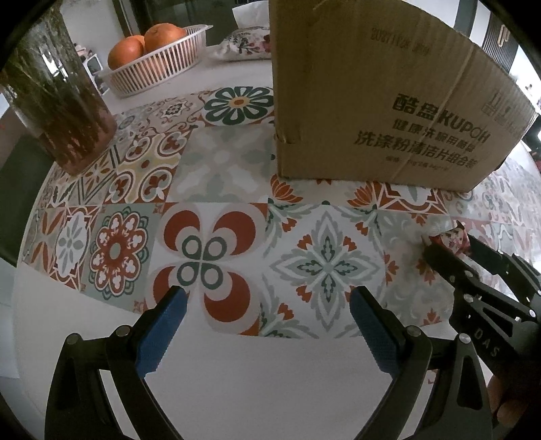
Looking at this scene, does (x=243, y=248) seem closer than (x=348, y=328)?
No

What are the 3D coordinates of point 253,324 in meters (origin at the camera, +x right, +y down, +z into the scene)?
(-0.010, 0.064, 0.130)

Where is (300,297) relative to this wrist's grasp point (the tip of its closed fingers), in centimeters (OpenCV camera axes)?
(2.2, 1.1, 0.6)

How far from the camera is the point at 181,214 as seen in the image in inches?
6.52

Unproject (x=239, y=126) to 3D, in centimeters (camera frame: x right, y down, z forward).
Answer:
(-3.1, -11.2, 20.5)

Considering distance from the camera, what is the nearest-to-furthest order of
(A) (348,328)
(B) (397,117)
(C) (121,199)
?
1. (B) (397,117)
2. (A) (348,328)
3. (C) (121,199)

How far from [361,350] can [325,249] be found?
0.263 ft

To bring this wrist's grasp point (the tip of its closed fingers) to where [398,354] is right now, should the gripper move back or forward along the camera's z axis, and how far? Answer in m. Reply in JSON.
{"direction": "back", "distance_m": 0.074}

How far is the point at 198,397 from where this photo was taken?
0.357 feet

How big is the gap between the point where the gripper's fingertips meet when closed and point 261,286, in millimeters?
11

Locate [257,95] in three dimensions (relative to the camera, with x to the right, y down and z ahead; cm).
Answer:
(-1.4, -17.4, 23.0)

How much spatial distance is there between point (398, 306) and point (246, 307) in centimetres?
11.3

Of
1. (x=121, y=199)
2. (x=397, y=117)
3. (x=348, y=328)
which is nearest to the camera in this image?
(x=397, y=117)

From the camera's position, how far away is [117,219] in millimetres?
169

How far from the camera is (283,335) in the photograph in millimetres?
127

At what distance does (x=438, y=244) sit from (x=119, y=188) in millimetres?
304

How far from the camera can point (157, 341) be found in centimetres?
7.2

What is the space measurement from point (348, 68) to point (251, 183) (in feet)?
0.396

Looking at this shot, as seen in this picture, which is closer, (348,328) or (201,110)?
(348,328)

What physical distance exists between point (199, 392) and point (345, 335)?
11.3 cm

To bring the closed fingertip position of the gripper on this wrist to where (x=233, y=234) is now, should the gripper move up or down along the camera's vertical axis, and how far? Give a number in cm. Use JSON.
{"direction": "up", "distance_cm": 3.1}

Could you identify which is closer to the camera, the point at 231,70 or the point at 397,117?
the point at 397,117

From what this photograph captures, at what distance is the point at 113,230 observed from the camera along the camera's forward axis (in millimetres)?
164

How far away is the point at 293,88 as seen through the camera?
0.090 metres

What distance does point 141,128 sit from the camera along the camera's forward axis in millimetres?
223

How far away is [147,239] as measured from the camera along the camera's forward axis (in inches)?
6.25

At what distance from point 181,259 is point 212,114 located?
0.176m
